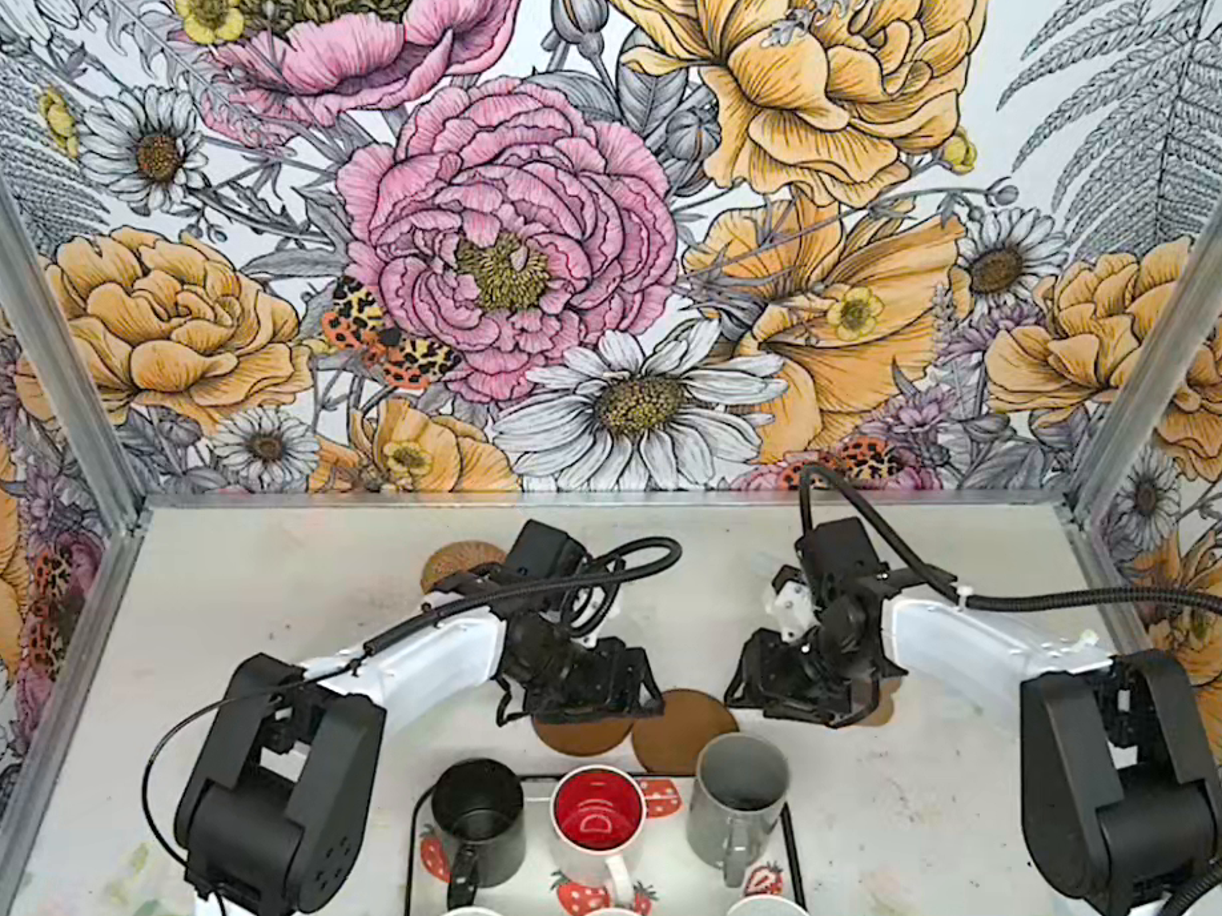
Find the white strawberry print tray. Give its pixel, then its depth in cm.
(684, 895), 92.9 cm
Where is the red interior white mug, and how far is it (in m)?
(597, 812), 0.949 m
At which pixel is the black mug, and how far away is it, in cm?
(478, 807), 93.3 cm
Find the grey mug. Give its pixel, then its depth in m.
(732, 811), 0.841 m
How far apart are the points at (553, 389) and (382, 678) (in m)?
0.630
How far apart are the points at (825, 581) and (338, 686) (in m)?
0.456
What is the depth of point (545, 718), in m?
0.950
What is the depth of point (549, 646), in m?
0.857
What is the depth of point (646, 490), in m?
1.299
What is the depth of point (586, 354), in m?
1.130
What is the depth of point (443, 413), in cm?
119.2
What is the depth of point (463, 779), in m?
0.890
